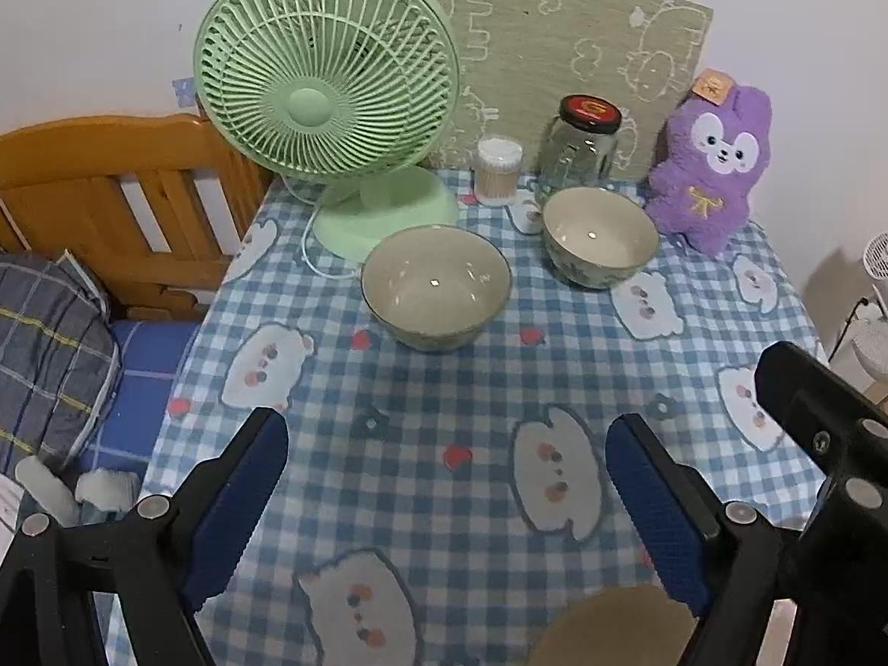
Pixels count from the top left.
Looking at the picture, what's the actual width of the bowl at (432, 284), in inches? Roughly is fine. Approximately 5 inches.
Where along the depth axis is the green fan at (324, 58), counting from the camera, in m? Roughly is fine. Approximately 0.28 meters.
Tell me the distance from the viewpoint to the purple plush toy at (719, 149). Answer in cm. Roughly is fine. Approximately 45 centimeters.
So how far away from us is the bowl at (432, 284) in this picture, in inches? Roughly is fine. Approximately 17 inches.
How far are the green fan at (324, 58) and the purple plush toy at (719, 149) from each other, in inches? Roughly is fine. Approximately 17 inches.
